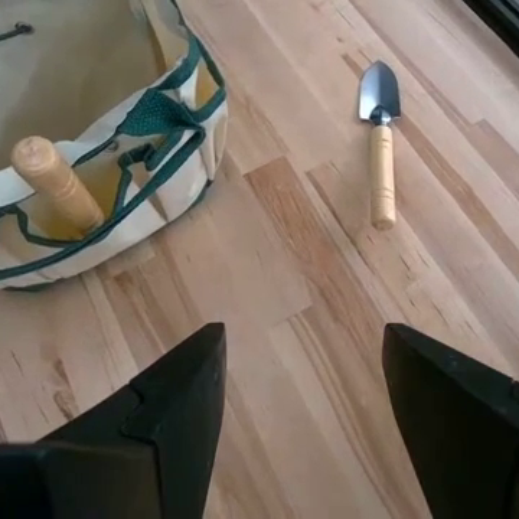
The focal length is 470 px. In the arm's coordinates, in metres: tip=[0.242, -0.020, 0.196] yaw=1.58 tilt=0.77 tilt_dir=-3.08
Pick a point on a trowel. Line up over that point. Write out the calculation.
Trowel: pixel (378, 133)
Spot straight below the gripper: (303, 415)
Gap right in the picture: about 0.066 m
Gap up in the picture: about 0.211 m
Picture right, in the arm's axes = (cos(yaw), sin(yaw)) = (cos(1.58), sin(1.58)) = (-0.009, 1.000)
Picture up, in the arm's axes = (-sin(yaw), cos(yaw)) = (-1.000, -0.009)
Move = gap right * picture right + gap up * picture up = 0.066 * (-0.009, 1.000) + 0.211 * (-1.000, -0.009) = (-0.212, 0.064) m
New position = tip + move = (0.242, -0.020) + (-0.212, 0.064) = (0.030, 0.044) m
Length of the move = sqrt((-0.212)^2 + 0.064^2) = 0.221 m
Lined up before the move (within 0.02 m)? 0.221 >= 0.02, so no
